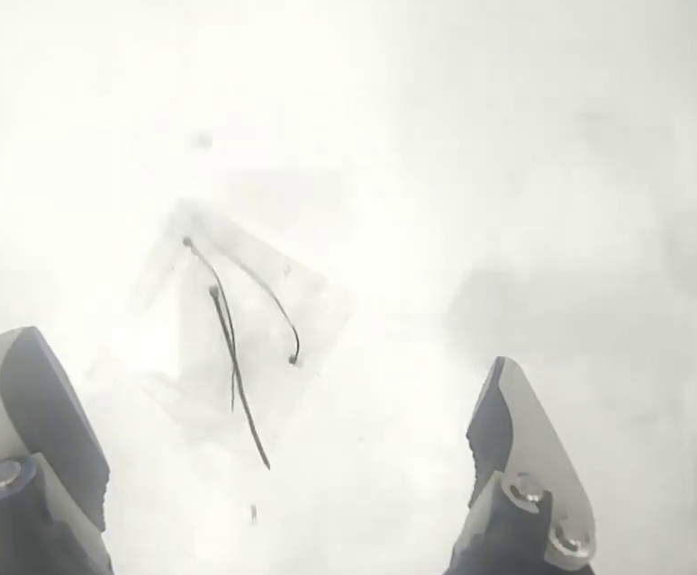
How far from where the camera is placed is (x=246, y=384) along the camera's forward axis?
23.4 centimetres

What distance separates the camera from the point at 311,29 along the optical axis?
0.798 feet

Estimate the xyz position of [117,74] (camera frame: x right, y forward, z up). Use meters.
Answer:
(-0.117, 0.215, 0.110)

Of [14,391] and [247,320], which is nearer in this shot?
[14,391]

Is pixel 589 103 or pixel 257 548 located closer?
pixel 257 548

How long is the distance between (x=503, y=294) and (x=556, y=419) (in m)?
0.093

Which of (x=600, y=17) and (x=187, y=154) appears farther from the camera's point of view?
(x=600, y=17)

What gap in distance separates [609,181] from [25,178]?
1.112 feet

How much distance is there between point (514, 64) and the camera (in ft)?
0.911

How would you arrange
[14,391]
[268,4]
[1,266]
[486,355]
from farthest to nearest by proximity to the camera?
1. [486,355]
2. [268,4]
3. [1,266]
4. [14,391]

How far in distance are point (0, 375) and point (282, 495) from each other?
0.195 metres

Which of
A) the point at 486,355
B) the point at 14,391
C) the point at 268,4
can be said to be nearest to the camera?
the point at 14,391

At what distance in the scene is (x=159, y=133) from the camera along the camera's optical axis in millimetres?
221

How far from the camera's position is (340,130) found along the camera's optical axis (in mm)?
249

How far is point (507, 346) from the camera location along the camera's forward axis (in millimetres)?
280

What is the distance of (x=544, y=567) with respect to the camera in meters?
0.077

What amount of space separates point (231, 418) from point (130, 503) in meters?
0.076

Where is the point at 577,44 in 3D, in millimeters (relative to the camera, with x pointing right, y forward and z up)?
(137, 290, 145)

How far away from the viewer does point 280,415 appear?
0.240m

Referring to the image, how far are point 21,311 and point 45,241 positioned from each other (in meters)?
0.039

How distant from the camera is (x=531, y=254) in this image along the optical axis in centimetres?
28.4

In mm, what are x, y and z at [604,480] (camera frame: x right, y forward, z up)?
(177, 305, -133)

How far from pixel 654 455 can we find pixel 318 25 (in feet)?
1.167
